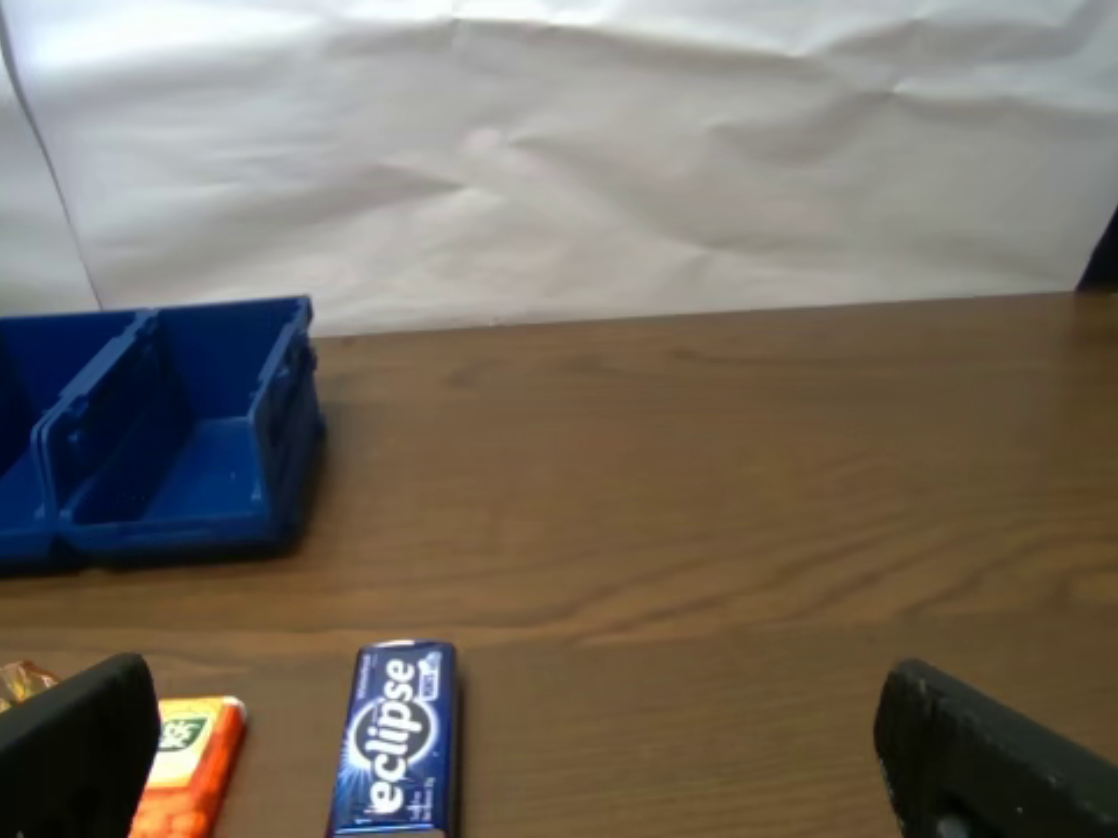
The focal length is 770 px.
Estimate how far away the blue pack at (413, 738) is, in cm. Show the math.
Physical span ≈ 3.8 cm
Edge pixels: (345, 737), (454, 739)
Apparent span = √((454 - 345)² + (739 - 737)²) = 109 px
Distance = focal length × physical span / apparent span = 770 × 3.8 / 109 = 26.8 cm
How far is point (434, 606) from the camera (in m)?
0.350
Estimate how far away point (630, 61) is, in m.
0.529
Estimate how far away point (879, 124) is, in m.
0.560
